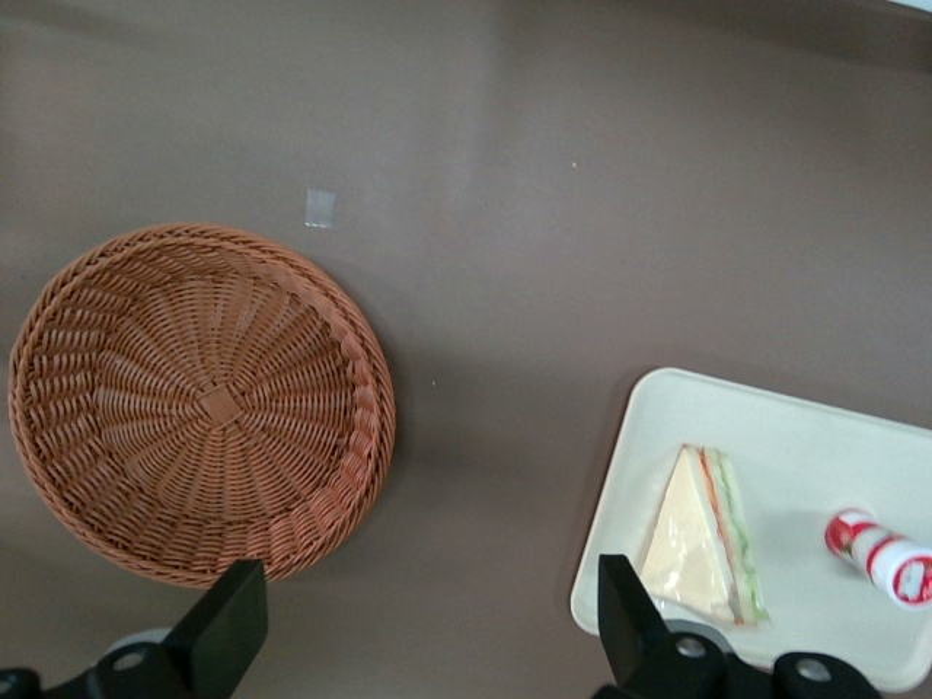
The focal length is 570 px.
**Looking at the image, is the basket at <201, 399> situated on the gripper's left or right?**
Should be left.

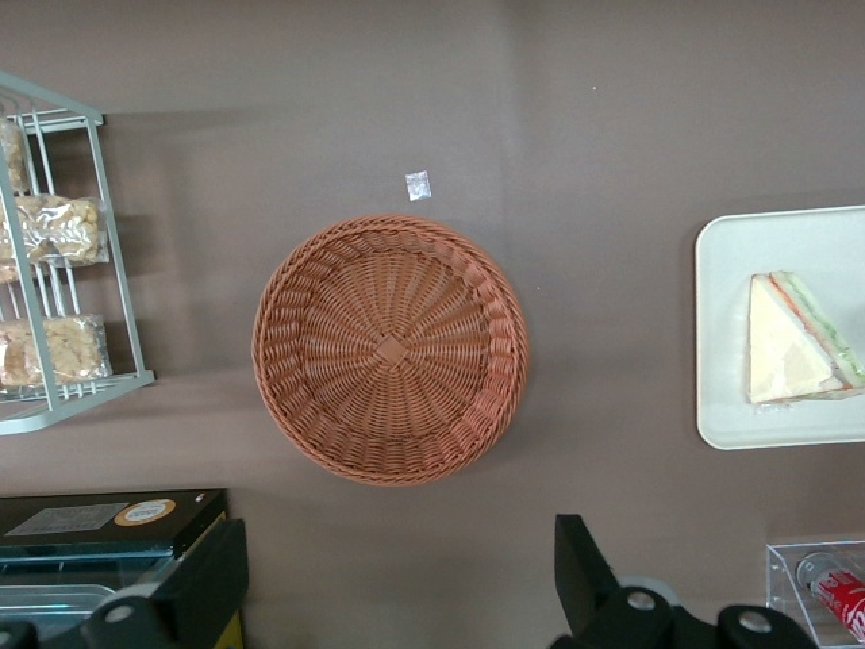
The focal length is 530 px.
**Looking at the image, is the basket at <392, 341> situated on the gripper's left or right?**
Should be left.

